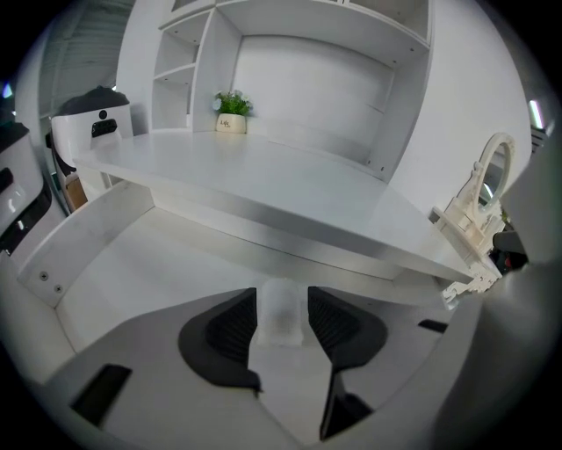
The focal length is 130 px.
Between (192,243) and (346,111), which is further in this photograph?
(346,111)

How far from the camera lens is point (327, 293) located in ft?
0.27

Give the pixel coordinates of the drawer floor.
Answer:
[133,272]

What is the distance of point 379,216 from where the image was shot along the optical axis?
11.7 centimetres

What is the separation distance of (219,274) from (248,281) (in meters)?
0.04

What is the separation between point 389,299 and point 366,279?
0.06m

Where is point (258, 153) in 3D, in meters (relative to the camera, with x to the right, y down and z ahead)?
(-0.041, -0.125, 0.213)

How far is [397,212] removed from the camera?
0.15 m

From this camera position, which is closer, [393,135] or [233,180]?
[233,180]

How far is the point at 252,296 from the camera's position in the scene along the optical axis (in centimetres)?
8.5

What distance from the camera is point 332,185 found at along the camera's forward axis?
0.16 metres

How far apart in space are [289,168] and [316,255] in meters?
0.14

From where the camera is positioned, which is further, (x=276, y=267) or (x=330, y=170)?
(x=330, y=170)

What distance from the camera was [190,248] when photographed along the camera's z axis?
181 mm

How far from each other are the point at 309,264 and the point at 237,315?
0.16 metres

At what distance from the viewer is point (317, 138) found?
1.678 feet

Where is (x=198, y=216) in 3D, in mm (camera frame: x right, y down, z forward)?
(-146, -15, 211)

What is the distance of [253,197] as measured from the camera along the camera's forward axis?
3.61 inches
